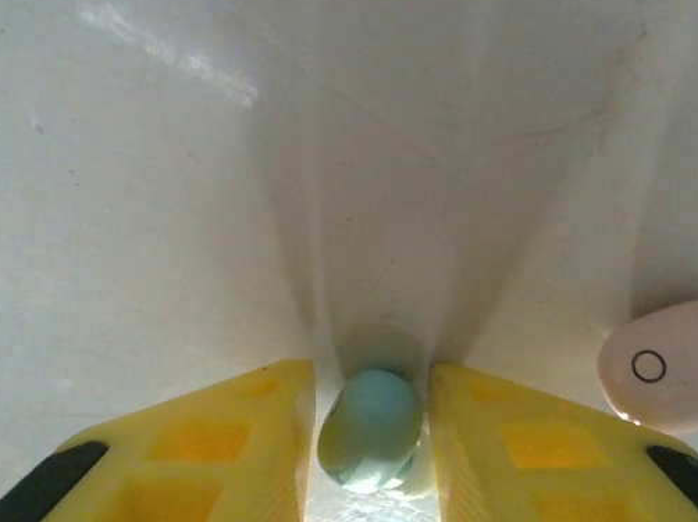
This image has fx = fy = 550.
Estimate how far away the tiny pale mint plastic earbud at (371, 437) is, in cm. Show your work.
True size ~ 2.0 cm
Edge pixels: (346, 488), (401, 377)
Size in pixels = sqrt((401 - 346)**2 + (488 - 377)**2) = 124 px
Distance = focal length * true size / size in pixels = 550 * 2.0 / 124 = 8.9 cm
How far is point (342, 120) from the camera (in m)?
0.067
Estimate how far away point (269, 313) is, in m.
0.087
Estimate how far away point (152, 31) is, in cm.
6.4
